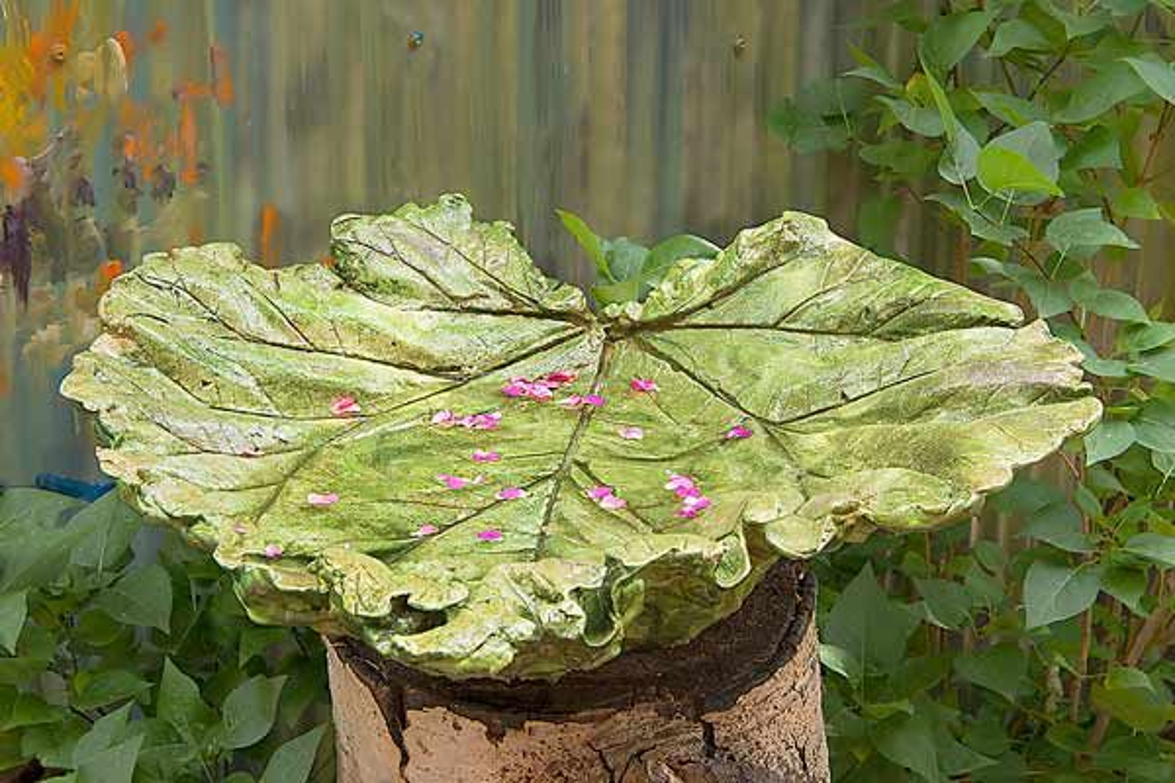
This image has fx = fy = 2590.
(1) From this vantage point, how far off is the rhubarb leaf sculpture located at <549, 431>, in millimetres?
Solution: approx. 1612 millimetres
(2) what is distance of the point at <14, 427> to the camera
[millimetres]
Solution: approx. 1955 millimetres
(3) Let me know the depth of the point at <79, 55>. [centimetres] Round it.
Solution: approx. 191 centimetres
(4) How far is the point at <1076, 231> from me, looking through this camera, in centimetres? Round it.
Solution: approx. 192 centimetres
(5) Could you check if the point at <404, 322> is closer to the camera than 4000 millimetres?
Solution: yes
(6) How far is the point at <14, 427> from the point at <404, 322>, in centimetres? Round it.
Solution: approx. 38 centimetres
